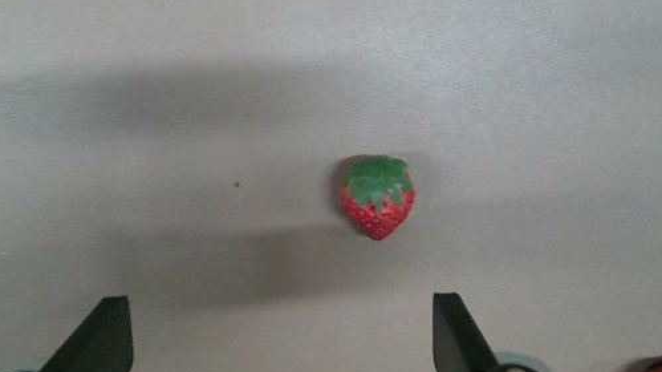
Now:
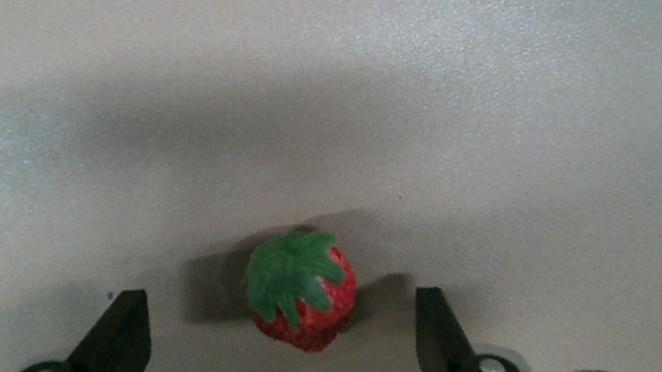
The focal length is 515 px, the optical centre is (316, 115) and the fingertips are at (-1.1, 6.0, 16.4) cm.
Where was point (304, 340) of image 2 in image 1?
[380, 226]
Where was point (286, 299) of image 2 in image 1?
[377, 195]
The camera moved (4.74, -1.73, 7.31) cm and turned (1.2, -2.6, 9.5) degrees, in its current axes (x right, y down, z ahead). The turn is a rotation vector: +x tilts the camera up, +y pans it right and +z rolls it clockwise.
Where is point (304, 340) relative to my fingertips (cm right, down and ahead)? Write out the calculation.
Same point in image 1: (380, 226)
Lens distortion: small
With the camera's turn undone = (380, 226) rotated by (-1.2, 2.6, -9.5) degrees = (423, 224)
Parallax in x = 423 - 304 = 119 px
Pixels from centre = 423 - 316 = 107 px
Depth = (focal length * move right - pixels from centre * move ahead) / parallax = (515 * 4.74 - 107 * 7.31) / 119 = (2441.1 - 782.17) / 119 = 1658.93 / 119 = 13.9 cm
Right of the camera = (x - centre x) * depth / focal length = (304 - 316) * 13.9 / 515 = -0.3 cm
Down from the camera = (y - centre y) * depth / focal length = (340 - 115) * 13.9 / 515 = 6.1 cm
Offset = (right, down, depth) - fingertips = (-0.3, 6.1, 13.9) - (-1.1, 6.0, 16.4) = (0.8, 0.1, -2.5) cm
If I closed now, would that point be between the fingertips? yes
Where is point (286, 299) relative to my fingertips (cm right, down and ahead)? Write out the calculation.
Same point in image 1: (377, 195)
Lens distortion: small
With the camera's turn undone = (377, 195) rotated by (-1.2, 2.6, -9.5) degrees = (414, 193)
Parallax in x = 414 - 286 = 128 px
Pixels from centre = 414 - 316 = 98 px
Depth = (focal length * move right - pixels from centre * move ahead) / parallax = (515 * 4.74 - 98 * 7.31) / 128 = (2441.1 - 716.38) / 128 = 1724.72 / 128 = 13.5 cm
Right of the camera = (x - centre x) * depth / focal length = (286 - 316) * 13.5 / 515 = -0.8 cm
Down from the camera = (y - centre y) * depth / focal length = (299 - 115) * 13.5 / 515 = 4.8 cm
Offset = (right, down, depth) - fingertips = (-0.8, 4.8, 13.5) - (-1.1, 6.0, 16.4) = (0.3, -1.2, -2.9) cm
If I closed now, would that point be between the fingertips? maybe
